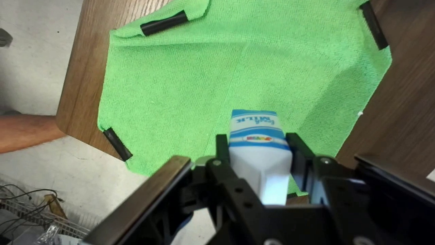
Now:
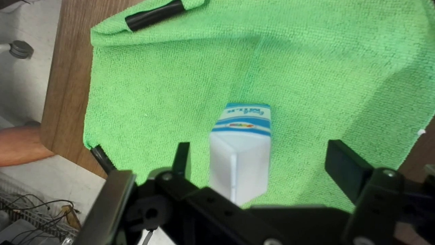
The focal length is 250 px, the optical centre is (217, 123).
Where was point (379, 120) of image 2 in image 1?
[331, 105]
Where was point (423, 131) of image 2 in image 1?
[361, 113]
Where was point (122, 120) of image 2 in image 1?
[131, 107]
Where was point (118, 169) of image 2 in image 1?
[127, 147]
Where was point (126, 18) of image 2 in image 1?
[141, 25]
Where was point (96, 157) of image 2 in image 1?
[108, 138]
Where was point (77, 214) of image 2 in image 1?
[61, 202]
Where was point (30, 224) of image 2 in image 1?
[12, 213]
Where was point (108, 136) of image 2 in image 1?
[119, 120]
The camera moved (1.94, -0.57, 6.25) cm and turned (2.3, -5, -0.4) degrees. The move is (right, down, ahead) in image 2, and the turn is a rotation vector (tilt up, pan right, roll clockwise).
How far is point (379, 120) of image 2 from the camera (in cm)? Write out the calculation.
Same point in image 1: (331, 105)
Lens distortion: small
With the camera's turn undone = (331, 105) rotated by (-2.3, 5, 0.4) degrees = (358, 115)
Shift in x = 358 - 379 = -21 px
Pixels from centre = 358 - 217 = 141 px
Depth = (focal length × move right - pixels from centre × move ahead) / shift = (250 × 1.94 - 141 × 6.25) / (-21) = (485 - 881.25) / (-21) = -396.25 / (-21) = 18.9 cm
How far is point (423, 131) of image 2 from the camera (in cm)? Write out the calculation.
Same point in image 1: (361, 113)
Lens distortion: small
With the camera's turn undone = (361, 113) rotated by (-2.3, 5, 0.4) degrees = (392, 124)
Shift in x = 392 - 423 = -31 px
Pixels from centre = 392 - 217 = 175 px
Depth = (focal length × move right - pixels from centre × move ahead) / shift = (250 × 1.94 - 175 × 6.25) / (-31) = (485 - 1093.75) / (-31) = -608.75 / (-31) = 19.6 cm
